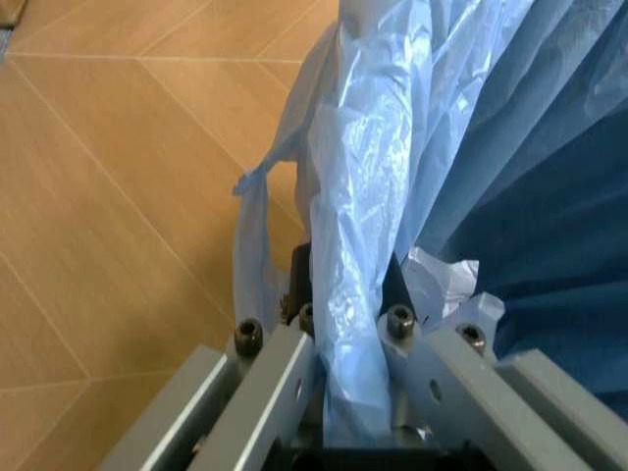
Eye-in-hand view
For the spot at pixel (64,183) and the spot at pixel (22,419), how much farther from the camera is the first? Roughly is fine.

Approx. 11 cm.

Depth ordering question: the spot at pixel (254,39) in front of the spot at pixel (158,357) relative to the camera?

No.

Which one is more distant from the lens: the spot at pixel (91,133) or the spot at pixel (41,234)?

The spot at pixel (91,133).

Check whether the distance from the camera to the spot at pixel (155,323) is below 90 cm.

Yes.

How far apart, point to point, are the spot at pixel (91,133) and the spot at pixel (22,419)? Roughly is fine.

Approx. 30 cm.

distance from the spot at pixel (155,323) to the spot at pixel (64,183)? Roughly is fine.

Approx. 21 cm.

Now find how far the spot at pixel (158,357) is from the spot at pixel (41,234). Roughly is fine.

Approx. 20 cm.

